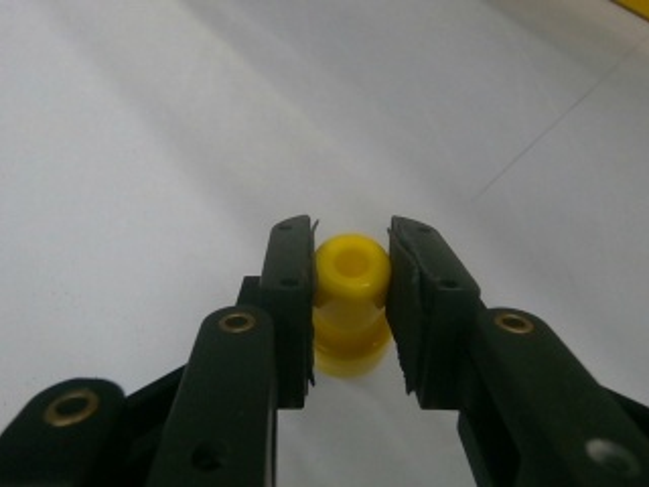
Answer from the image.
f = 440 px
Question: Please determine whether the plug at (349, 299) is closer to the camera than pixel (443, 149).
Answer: Yep.

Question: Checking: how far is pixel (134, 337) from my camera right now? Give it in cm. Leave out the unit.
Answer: 13.8

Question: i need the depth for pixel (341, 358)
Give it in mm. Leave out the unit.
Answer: 119

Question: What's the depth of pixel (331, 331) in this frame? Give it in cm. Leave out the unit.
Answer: 10.4

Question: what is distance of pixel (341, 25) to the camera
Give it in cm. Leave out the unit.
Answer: 19.4

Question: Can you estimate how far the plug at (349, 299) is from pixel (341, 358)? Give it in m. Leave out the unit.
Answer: 0.030

